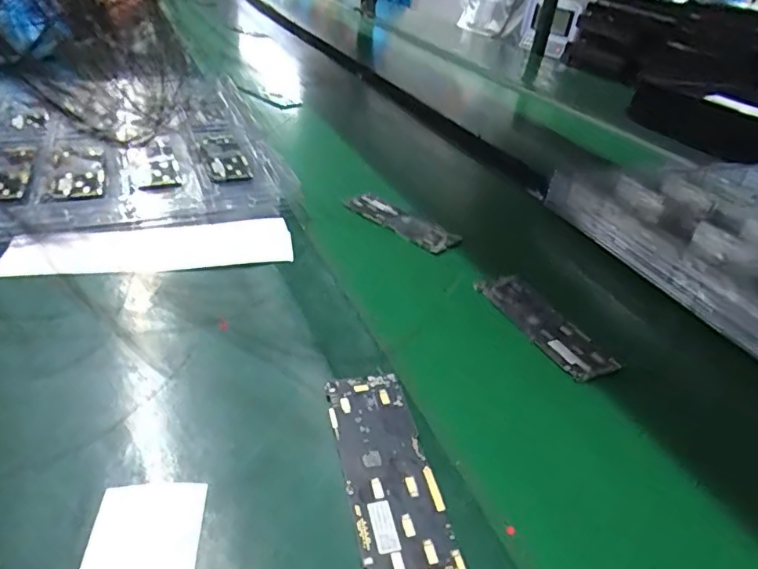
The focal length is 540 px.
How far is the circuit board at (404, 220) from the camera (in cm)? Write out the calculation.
Edges: (351, 198), (452, 248)
Real size ≈ 11.6 cm
Apparent size = √((452 - 351)² + (248 - 198)²) = 113 px
Distance = focal length · real size / apparent size = 540 · 11.6 / 113 = 55.4 cm
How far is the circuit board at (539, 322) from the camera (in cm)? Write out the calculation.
Edges: (489, 279), (601, 376)
Real size ≈ 11.6 cm
Apparent size = √((601 - 489)² + (376 - 279)²) = 148 px
Distance = focal length · real size / apparent size = 540 · 11.6 / 148 = 42.3 cm
